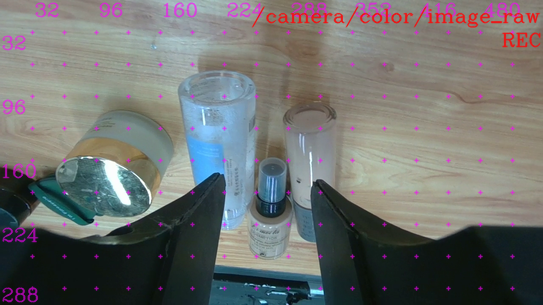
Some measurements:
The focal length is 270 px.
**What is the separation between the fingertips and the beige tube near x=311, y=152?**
4 centimetres

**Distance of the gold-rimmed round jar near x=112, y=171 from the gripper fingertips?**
9 centimetres

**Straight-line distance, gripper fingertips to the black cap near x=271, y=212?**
6 centimetres

